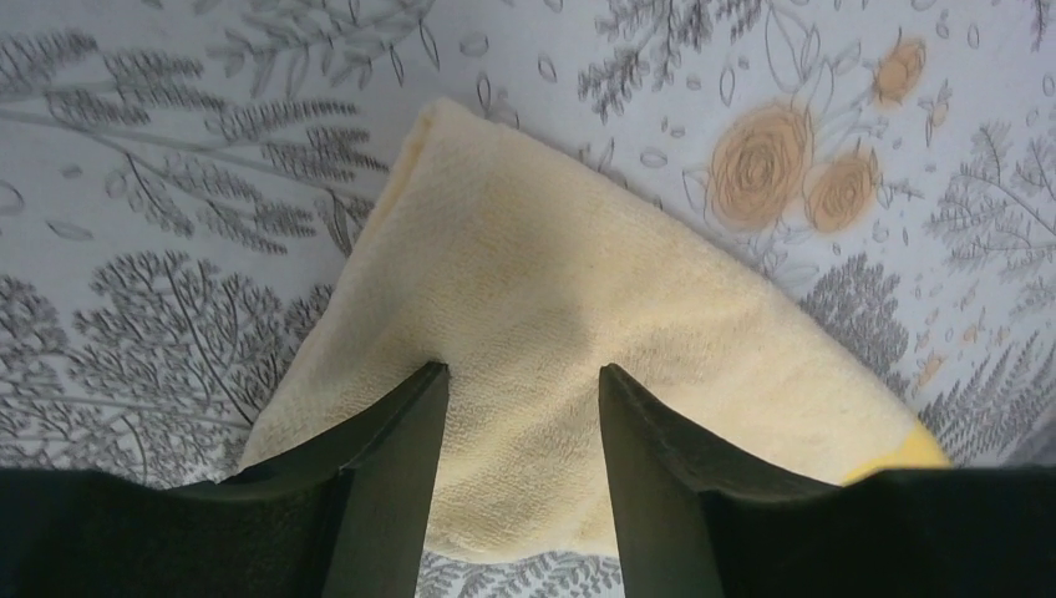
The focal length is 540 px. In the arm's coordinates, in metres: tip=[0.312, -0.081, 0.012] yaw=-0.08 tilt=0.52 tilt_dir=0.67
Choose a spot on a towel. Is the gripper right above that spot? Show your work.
Towel: at (522, 277)
Going straight down, the gripper lands at: (513, 363)
Offset right in the picture ~ 0.003 m
Offset up in the picture ~ 0.027 m
Picture right, in the arm's axes = (cos(yaw), sin(yaw)) = (cos(-0.08), sin(-0.08)) = (0.997, -0.080)
Picture up, in the arm's axes = (-sin(yaw), cos(yaw)) = (0.080, 0.997)
Move = offset right * picture right + offset up * picture up = 0.003 * (0.997, -0.080) + 0.027 * (0.080, 0.997) = (0.005, 0.027) m
New position = tip + move = (0.312, -0.081) + (0.005, 0.027) = (0.317, -0.054) m
Length of the move = sqrt(0.005**2 + 0.027**2) = 0.027 m
Lined up (within 0.02 m)? 0.027 >= 0.02, so no
